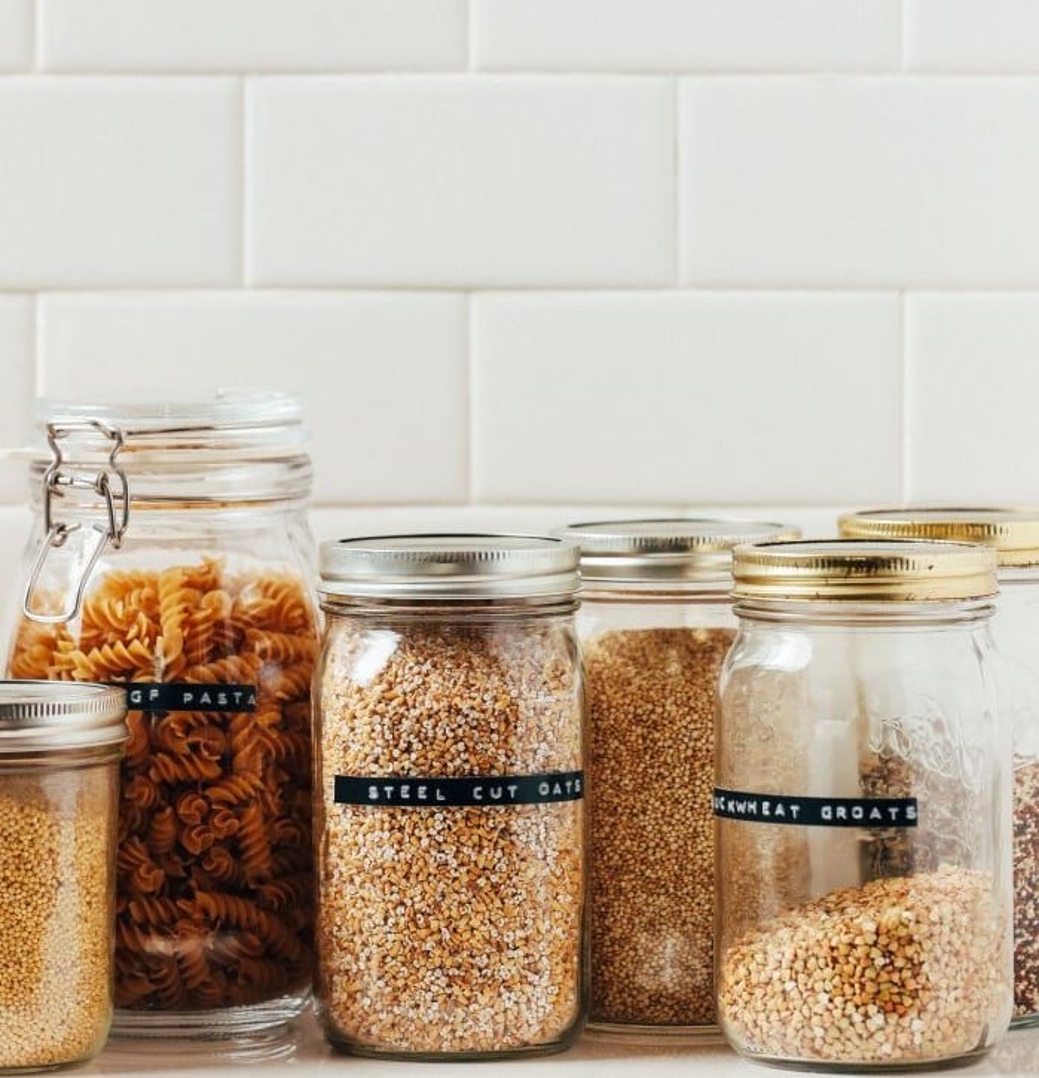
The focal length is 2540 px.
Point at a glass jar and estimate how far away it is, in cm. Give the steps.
Location: (199, 689)
Edge pixels: (159, 408), (231, 1032)
Span in pixels = √((231 - 159)² + (1032 - 408)²) = 628 px
Actual span ≈ 22.4 cm
Distance = focal length × actual span / span in pixels = 2540 × 22.4 / 628 = 90.6 cm
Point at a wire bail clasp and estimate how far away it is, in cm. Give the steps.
Location: (63, 530)
Edge pixels: (52, 623), (100, 421)
Span in pixels = √((100 - 52)² + (623 - 421)²) = 208 px
Actual span ≈ 7.5 cm
Distance = focal length × actual span / span in pixels = 2540 × 7.5 / 208 = 91.6 cm
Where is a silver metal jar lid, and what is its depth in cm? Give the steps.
Location: (449, 567)
Edge pixels: (321, 567), (574, 567)
Span in pixels = 574 - 321 = 253 px
Actual span ≈ 8.6 cm
Distance = focal length × actual span / span in pixels = 2540 × 8.6 / 253 = 86.3 cm
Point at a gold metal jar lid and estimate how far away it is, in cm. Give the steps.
Location: (864, 571)
Edge pixels: (733, 571), (995, 571)
Span in pixels = 995 - 733 = 262 px
Actual span ≈ 8.6 cm
Distance = focal length × actual span / span in pixels = 2540 × 8.6 / 262 = 83.4 cm
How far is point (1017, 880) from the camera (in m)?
0.892
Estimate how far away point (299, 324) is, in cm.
108.0
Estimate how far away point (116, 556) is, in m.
0.915
